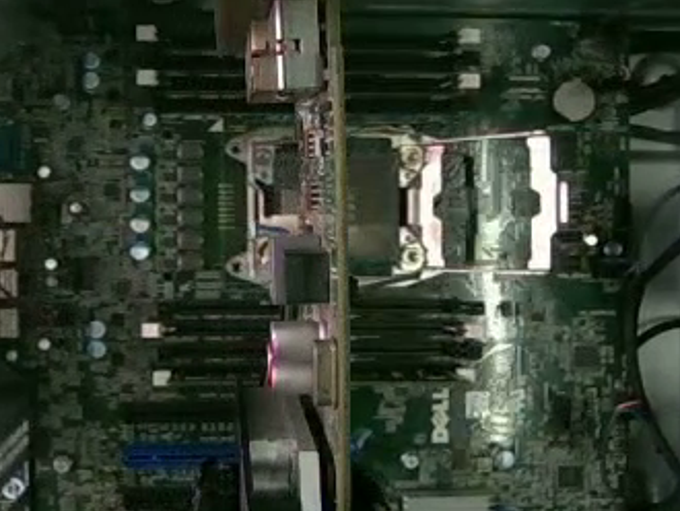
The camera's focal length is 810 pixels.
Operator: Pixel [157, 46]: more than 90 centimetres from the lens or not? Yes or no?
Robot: No.
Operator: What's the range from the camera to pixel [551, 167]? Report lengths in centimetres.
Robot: 34.9 centimetres.
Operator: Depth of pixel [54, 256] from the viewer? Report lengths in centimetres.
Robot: 36.7 centimetres.
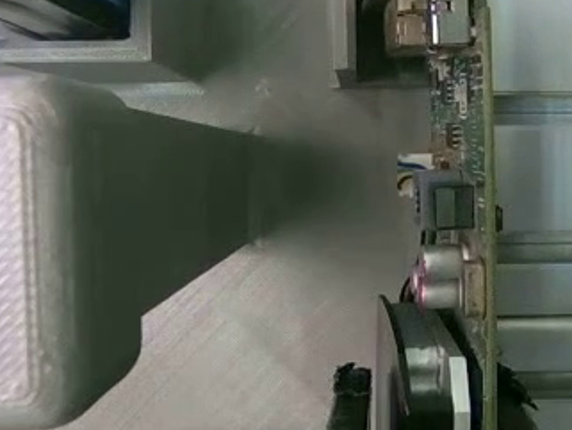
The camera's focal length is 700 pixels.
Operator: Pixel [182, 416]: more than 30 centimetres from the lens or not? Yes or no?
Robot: No.
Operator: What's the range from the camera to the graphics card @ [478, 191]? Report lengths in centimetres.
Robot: 11.5 centimetres.
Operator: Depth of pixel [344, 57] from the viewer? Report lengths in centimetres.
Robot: 15.3 centimetres.
